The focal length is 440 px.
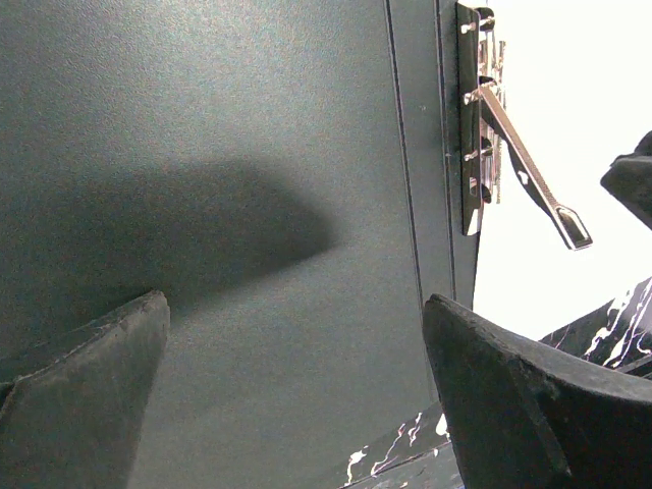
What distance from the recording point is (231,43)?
0.408ft

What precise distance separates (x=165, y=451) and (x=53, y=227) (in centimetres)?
10.8

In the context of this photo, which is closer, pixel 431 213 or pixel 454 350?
pixel 454 350

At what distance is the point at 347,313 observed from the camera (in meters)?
0.193

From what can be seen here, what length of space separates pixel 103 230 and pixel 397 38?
0.372 feet

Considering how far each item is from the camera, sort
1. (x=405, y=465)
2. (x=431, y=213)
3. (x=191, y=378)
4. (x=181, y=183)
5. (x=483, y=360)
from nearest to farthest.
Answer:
(x=483, y=360)
(x=181, y=183)
(x=191, y=378)
(x=431, y=213)
(x=405, y=465)

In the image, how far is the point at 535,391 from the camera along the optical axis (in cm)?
8.1

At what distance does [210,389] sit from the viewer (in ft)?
0.575

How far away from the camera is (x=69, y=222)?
0.124 meters

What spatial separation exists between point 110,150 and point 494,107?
0.135 meters

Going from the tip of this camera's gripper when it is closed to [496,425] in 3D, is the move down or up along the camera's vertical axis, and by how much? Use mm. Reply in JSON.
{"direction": "down", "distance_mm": 20}

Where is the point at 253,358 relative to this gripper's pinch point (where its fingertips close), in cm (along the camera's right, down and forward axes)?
(-1.9, 2.7, 3.0)

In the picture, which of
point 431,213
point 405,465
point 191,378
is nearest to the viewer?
point 191,378

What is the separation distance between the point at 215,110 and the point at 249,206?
3.4 cm

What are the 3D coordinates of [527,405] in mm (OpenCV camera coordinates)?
(38, 30, 84)

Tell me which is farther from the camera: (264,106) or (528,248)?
(528,248)

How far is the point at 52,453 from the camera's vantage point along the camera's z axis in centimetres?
7.8

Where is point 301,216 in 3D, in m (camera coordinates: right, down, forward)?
(-0.009, -0.010, 0.160)

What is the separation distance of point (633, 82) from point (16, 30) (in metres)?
0.247

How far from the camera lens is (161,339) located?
143mm

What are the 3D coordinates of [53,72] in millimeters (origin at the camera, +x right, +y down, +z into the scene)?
(-69, -44, 107)

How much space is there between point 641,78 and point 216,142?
207 mm

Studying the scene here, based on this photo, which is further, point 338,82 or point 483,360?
point 338,82

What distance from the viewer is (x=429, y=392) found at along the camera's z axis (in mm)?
250

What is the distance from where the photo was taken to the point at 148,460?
0.176 m

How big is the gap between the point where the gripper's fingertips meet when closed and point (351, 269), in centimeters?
4.1

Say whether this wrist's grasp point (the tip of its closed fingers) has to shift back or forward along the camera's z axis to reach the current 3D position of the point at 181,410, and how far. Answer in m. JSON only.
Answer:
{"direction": "forward", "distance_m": 0.024}
